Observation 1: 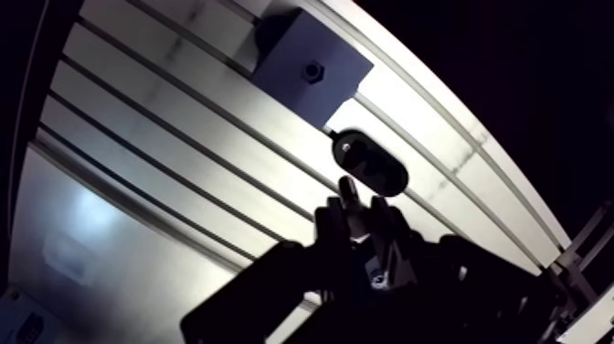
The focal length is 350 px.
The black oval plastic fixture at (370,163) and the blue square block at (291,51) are 0.162 meters apart.
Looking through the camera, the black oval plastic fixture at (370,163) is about 0.376 meters away.
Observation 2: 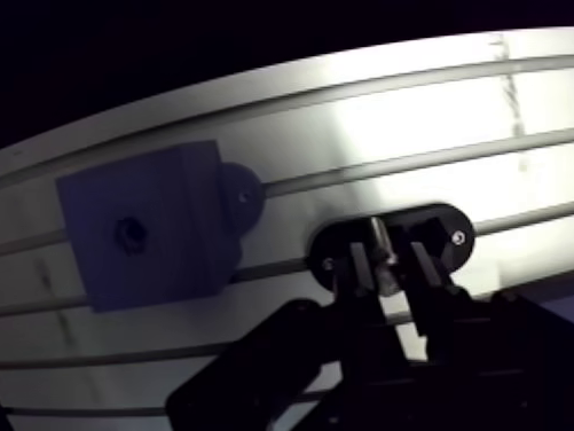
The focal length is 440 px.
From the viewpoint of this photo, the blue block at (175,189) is 0.201 meters away.
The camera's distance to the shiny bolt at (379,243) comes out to 0.184 meters.
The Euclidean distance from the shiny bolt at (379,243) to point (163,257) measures 0.103 meters.
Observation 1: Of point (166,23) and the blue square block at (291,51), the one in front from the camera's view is the blue square block at (291,51).
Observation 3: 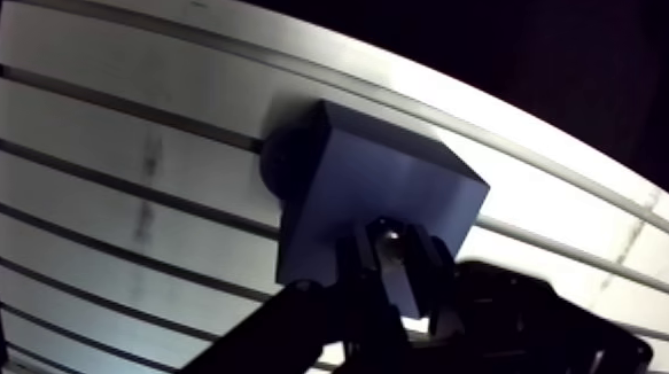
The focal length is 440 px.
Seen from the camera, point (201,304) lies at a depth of 0.286 meters.
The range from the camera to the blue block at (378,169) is 0.177 meters.
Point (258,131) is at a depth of 0.240 meters.
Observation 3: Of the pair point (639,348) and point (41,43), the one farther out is point (41,43).
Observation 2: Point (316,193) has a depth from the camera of 0.267 meters.
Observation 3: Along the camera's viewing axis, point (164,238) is 0.263 meters out.
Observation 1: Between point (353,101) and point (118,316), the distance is 0.512 meters.
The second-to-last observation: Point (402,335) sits 0.283 meters from the camera.
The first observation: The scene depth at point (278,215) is 0.430 meters.
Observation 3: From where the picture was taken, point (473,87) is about 0.238 meters away.
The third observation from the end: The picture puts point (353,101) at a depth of 0.360 meters.
